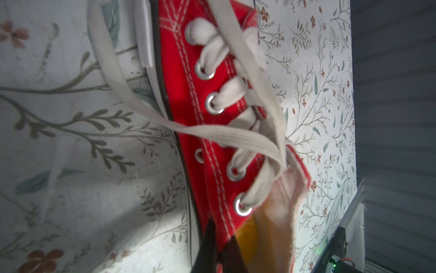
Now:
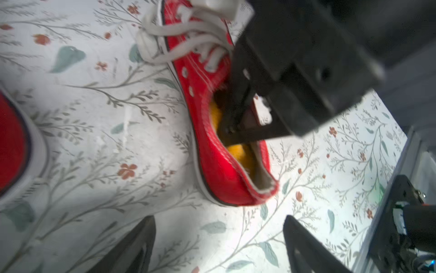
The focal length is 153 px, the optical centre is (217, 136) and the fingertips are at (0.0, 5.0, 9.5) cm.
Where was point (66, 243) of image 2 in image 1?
out of view
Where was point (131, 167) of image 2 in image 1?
[50, 256]
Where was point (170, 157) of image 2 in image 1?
[129, 230]
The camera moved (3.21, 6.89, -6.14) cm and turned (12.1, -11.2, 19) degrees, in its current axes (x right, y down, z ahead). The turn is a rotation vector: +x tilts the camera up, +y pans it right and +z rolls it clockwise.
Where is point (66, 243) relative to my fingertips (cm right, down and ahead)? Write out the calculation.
Same point in image 1: out of view, so can't triangulate
Estimated depth ≈ 10.7 cm
Right of the camera ≈ -10.6 cm
Down from the camera ≈ 7.0 cm
From the fingertips = (right, down, depth) - fingertips = (-10.6, 7.0, 10.7) - (0.0, 5.0, 9.5) = (-10.6, 2.0, 1.2) cm
Between the fingers? no
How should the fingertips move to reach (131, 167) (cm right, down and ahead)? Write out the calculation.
Same point in image 1: (50, 256)
Lens distortion: small
With the camera's turn undone = (50, 256) rotated by (-12.1, 11.2, -19) degrees = (127, 342)
Disparity in y = 342 - 167 = 175 px
Pixels from centre = 342 - 136 = 206 px
Depth = (focal length · move down - pixels from centre · move ahead) / disparity = (153 · 6.89 - 206 · (-6.14)) / 175 = (1054.17 - (-1264.84)) / 175 = 2319.01 / 175 = 13.3 cm
Right of the camera ≈ -7.5 cm
Down from the camera ≈ 2.5 cm
From the fingertips = (right, down, depth) - fingertips = (-7.5, 2.5, 13.3) - (0.0, 5.0, 9.5) = (-7.5, -2.5, 3.8) cm
Between the fingers? no
